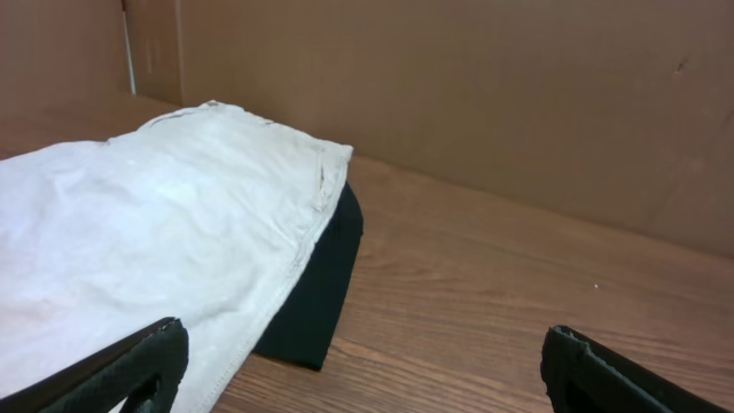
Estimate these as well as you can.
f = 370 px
**Give me the range from the camera to the spot at pixel x=538, y=59.**
20 inches.

**Is the spot at pixel x=710, y=306 or the spot @ x=137, y=240 the nearer one?**
The spot @ x=137, y=240 is closer.

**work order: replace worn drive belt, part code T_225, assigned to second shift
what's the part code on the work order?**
T_225

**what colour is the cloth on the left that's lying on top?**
it's white.

**How far is the spot @ x=315, y=286 from where the picture was taken?**
Around 13 inches.

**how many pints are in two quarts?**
four pints

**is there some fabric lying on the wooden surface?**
yes, there is

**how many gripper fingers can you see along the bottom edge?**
there are two gripper fingers.

